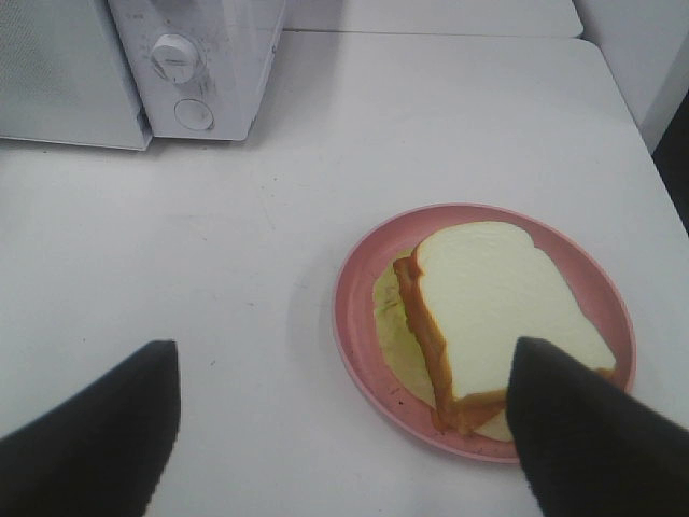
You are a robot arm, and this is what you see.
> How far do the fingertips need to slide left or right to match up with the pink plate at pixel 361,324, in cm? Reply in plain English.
About 1.7 cm to the right.
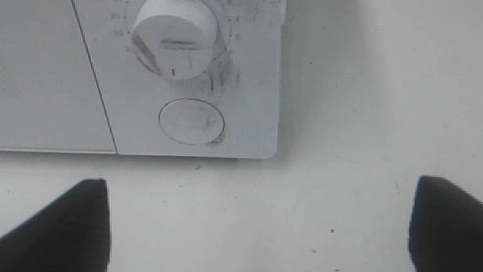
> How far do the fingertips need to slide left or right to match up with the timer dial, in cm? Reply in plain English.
About 3.4 cm to the left.
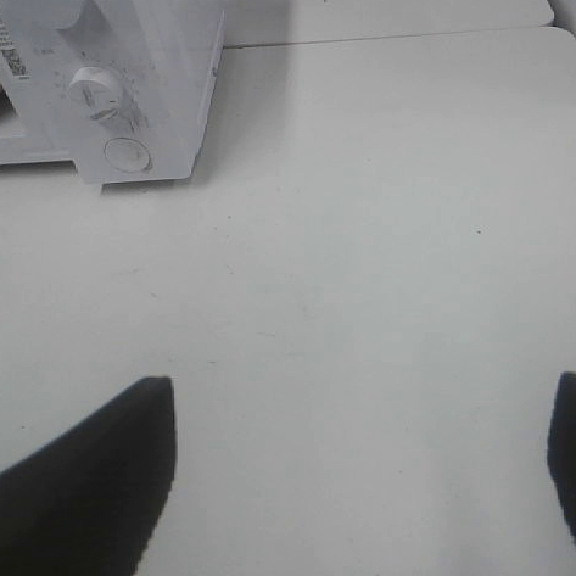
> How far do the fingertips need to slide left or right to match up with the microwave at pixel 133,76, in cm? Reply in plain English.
About 16.1 cm to the left.
